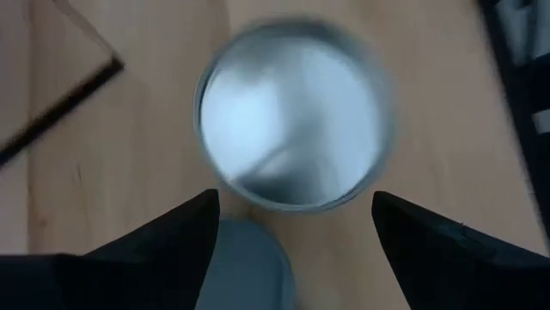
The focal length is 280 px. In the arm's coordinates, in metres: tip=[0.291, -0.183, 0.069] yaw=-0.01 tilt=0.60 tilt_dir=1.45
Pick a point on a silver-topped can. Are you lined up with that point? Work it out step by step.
Silver-topped can: pixel (292, 129)
Where the gripper would land if lowered vertically: (302, 206)
Gap right in the picture ≈ -0.005 m
Gap up in the picture ≈ 0.026 m
Picture right, in the arm's axes = (cos(yaw), sin(yaw)) = (cos(-0.01), sin(-0.01)) = (1.000, -0.010)
Picture up, in the arm's axes = (-sin(yaw), cos(yaw)) = (0.010, 1.000)
Move = gap right × picture right + gap up × picture up = -0.005 × (1.000, -0.010) + 0.026 × (0.010, 1.000) = (-0.005, 0.026) m
New position = tip + move = (0.291, -0.183) + (-0.005, 0.026) = (0.286, -0.157) m
Length of the move = √((-0.005)² + 0.026²) = 0.026 m
Lined up (within 0.02 m)? 0.026 ≥ 0.02, so no
